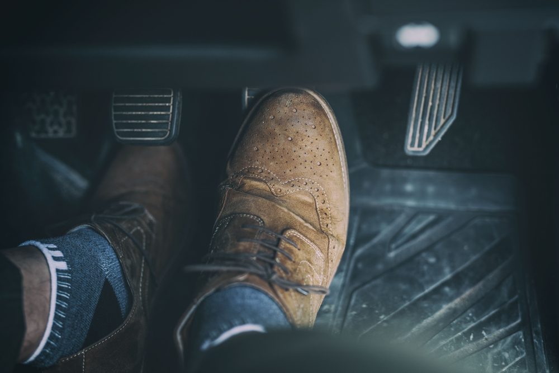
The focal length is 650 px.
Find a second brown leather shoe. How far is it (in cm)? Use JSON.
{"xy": [280, 207], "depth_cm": 55.7}
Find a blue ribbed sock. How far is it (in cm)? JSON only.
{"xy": [78, 291], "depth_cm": 49.5}
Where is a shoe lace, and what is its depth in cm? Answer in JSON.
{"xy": [258, 261], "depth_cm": 52.1}
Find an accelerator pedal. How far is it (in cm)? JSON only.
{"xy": [432, 105], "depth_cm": 60.7}
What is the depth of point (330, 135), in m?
0.580
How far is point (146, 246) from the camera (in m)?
0.592
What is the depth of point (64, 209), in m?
0.661
